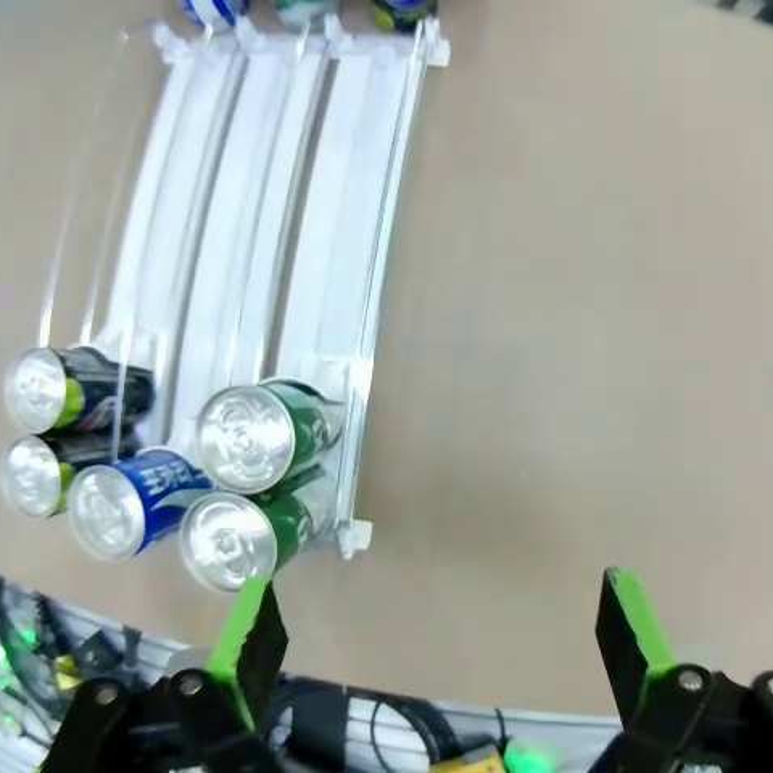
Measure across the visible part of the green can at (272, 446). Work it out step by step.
Actual span ~ 4.6 cm
Opposite edges: (261, 383), (279, 481)
Span in pixels = sqrt((279 - 261)**2 + (481 - 383)**2) = 100 px
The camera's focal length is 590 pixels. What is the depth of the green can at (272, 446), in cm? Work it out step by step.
Depth = focal length * actual span / span in pixels = 590 * 4.6 / 100 = 27.1 cm
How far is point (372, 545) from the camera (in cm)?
40.5
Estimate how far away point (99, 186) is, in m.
0.40
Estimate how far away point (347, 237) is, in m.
0.39
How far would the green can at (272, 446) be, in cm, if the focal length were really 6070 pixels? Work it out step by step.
Depth = focal length * actual span / span in pixels = 6070 * 4.6 / 100 = 279.2 cm
